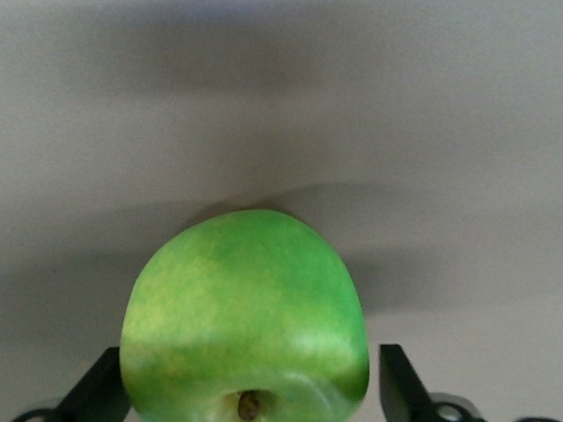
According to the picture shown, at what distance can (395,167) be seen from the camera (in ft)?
0.52

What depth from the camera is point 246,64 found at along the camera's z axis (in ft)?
0.46

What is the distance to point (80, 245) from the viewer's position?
0.575 feet

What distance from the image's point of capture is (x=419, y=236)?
0.17 metres

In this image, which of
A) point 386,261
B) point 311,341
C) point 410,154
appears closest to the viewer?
point 311,341

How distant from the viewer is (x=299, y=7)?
13.3cm

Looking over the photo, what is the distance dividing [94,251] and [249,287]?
0.299 feet

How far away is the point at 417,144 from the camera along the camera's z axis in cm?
15.5

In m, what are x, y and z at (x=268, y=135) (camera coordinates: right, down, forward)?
(-0.005, -0.027, 0.153)

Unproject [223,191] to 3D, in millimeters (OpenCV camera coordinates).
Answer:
(-22, -7, 164)

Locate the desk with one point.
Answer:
(459,97)

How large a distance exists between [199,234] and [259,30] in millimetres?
68

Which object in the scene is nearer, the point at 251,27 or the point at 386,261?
the point at 251,27

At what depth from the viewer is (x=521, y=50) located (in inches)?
5.51

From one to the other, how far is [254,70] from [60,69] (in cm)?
6.5

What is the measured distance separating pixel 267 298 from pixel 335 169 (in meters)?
0.06

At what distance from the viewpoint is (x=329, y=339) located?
0.388ft

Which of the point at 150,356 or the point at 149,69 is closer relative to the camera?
the point at 150,356

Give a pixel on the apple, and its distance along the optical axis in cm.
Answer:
(247, 334), 11.2 cm
